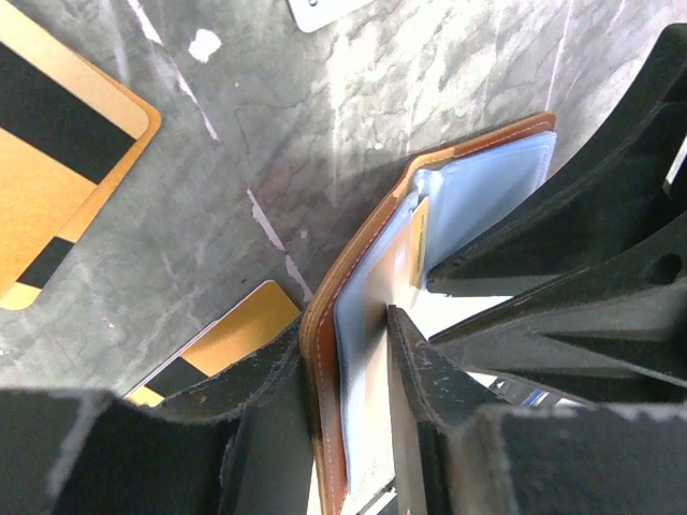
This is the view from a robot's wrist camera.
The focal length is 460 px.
Prompt: Is the point at 73,250 set back farther from the camera than the point at 429,185? True or false?
Response: false

Prompt: Which is farther from the spot the photo was taken from, the point at 58,455 or the point at 318,140?
Response: point at 318,140

Prompt: Pick the nearer of the point at 487,33 and the point at 117,254.
Response: point at 117,254

Prompt: I want to know how far the point at 339,220 is from the camera. Give it in millimetres. Leave out the unit.
Response: 153

Prompt: how far is the point at 487,33 from the point at 429,185 in real life
Give it in millimetres. Leave out the unit.
Response: 53

